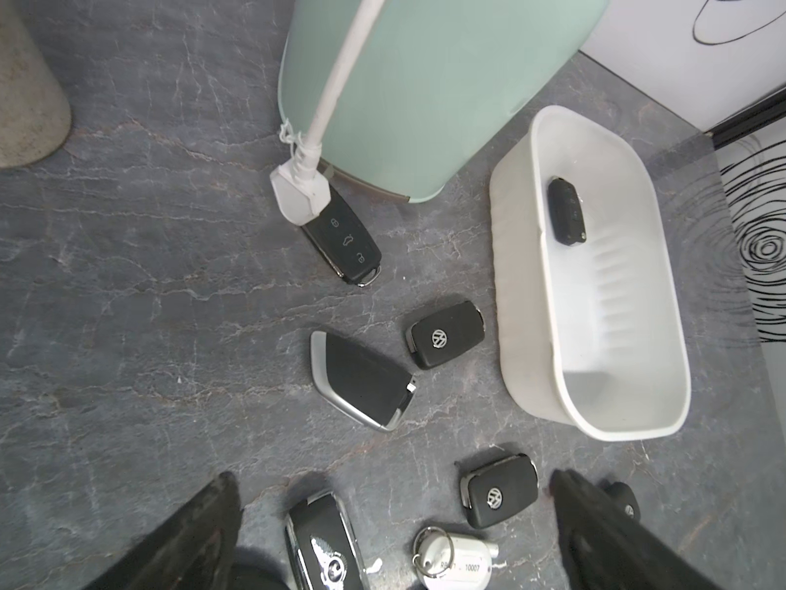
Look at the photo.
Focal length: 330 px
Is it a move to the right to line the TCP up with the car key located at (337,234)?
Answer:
nope
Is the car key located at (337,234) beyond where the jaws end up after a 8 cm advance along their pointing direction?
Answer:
yep
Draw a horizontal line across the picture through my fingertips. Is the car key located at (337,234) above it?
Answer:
yep
